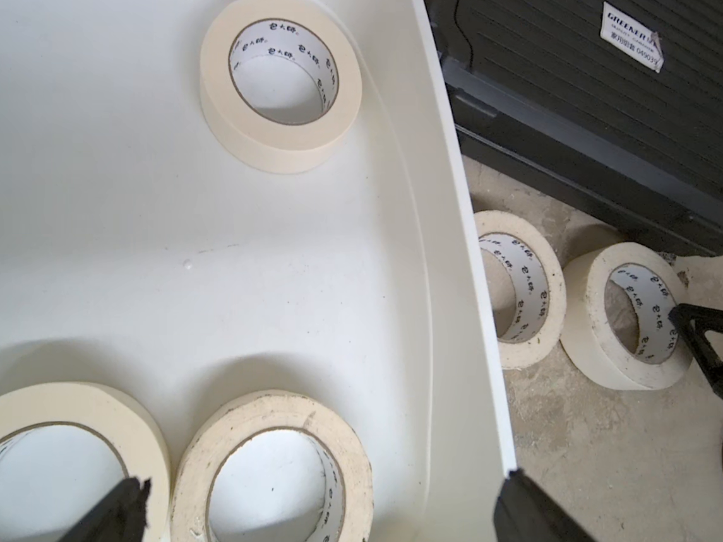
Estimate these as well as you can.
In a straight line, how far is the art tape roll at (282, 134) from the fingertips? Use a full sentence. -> The separation between the fingertips and the art tape roll at (282, 134) measures 0.240 metres.
